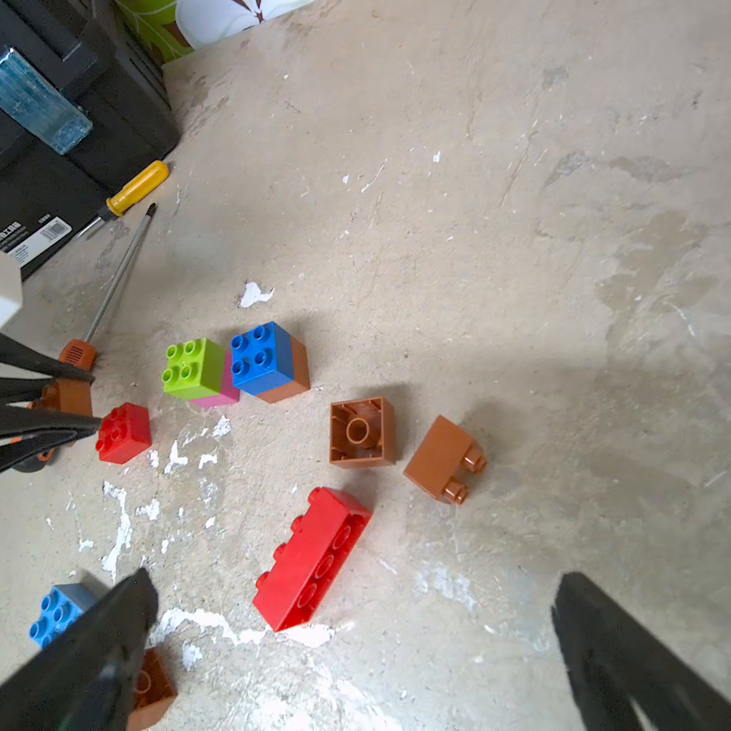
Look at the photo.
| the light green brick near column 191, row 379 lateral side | left |
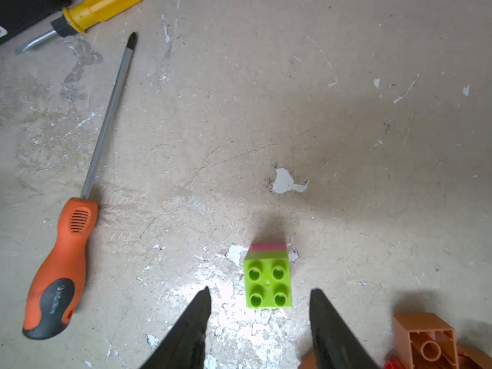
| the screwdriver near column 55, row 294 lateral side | left |
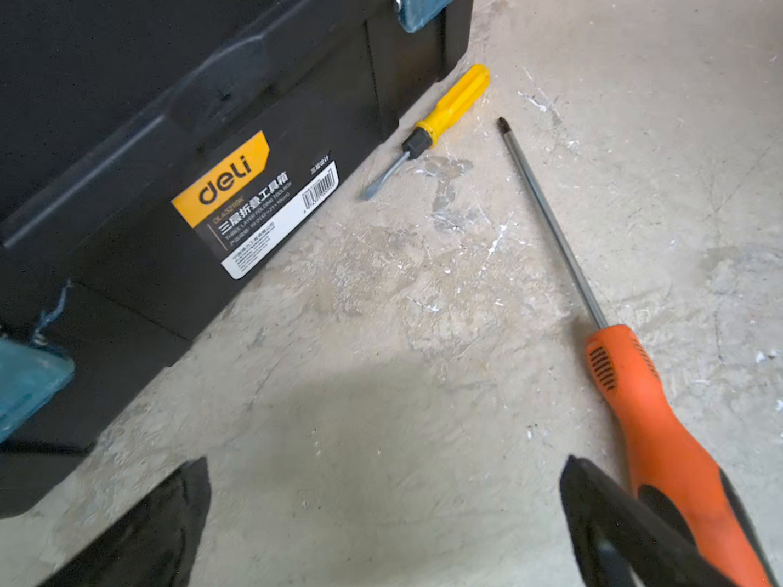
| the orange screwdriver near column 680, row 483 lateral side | right |
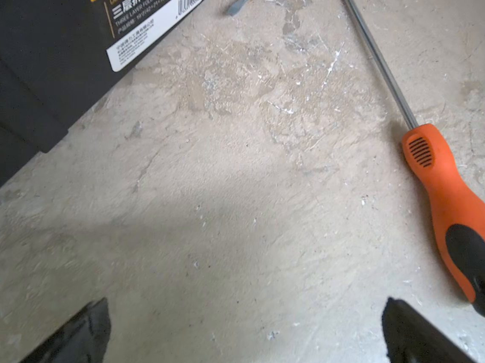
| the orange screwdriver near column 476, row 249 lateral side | right |
